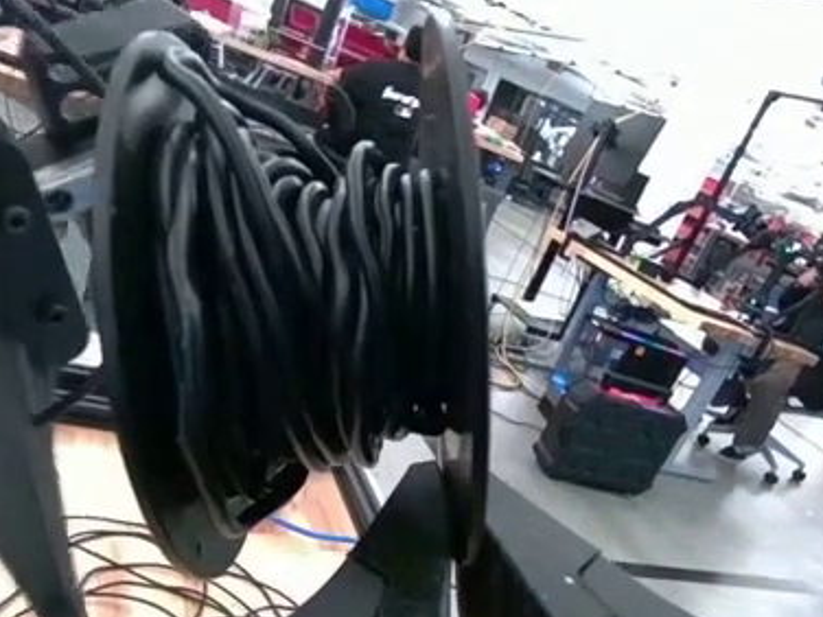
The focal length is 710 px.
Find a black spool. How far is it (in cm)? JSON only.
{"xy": [215, 475], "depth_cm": 9.7}
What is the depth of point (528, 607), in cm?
6.6
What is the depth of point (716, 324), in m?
2.81
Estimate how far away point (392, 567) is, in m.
0.07
